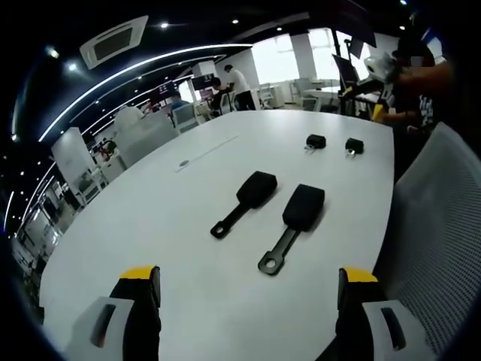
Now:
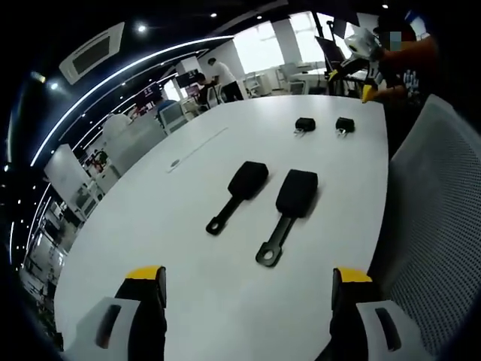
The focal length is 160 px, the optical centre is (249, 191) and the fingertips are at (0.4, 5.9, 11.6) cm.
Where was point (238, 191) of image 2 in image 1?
[246, 199]
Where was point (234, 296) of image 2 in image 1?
[233, 300]
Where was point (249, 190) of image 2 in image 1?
[257, 199]
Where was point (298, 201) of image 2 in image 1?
[304, 215]
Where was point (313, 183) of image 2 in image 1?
[320, 200]
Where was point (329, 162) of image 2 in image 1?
[336, 181]
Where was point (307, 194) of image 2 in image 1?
[313, 209]
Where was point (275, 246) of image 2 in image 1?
[278, 256]
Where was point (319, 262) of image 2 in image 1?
[320, 275]
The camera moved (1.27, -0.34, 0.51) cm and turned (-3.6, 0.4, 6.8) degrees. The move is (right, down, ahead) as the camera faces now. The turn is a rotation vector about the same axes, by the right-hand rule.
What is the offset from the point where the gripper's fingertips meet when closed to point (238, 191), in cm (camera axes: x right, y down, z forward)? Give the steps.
In image 1: (246, 199)
Lens distortion: small
With the camera's turn undone = (246, 199) rotated by (3.6, -0.4, -6.8) degrees = (245, 189)
Disparity in x = 245 - 238 = 7 px, too small to triangulate
Estimated depth ~ 27.5 cm
Right of the camera = (x - centre x) * depth / focal length = (238 - 249) * 27.5 / 160 = -1.9 cm
Down from the camera = (y - centre y) * depth / focal length = (191 - 191) * 27.5 / 160 = 0.0 cm
Offset = (right, down, depth) - fingertips = (-1.9, 0.0, 27.5) - (0.4, 5.9, 11.6) = (-2.3, -5.9, 15.9) cm
Between the fingers? no
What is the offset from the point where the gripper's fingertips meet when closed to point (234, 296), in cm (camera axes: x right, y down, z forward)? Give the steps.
In image 1: (233, 300)
Lens distortion: too large to triangulate
Estimated depth ~ 16.7 cm
Right of the camera ~ -1.9 cm
Down from the camera ~ 13.1 cm
Offset = (right, down, depth) - fingertips = (-1.9, 13.1, 16.7) - (0.4, 5.9, 11.6) = (-2.3, 7.2, 5.1) cm
Between the fingers? no
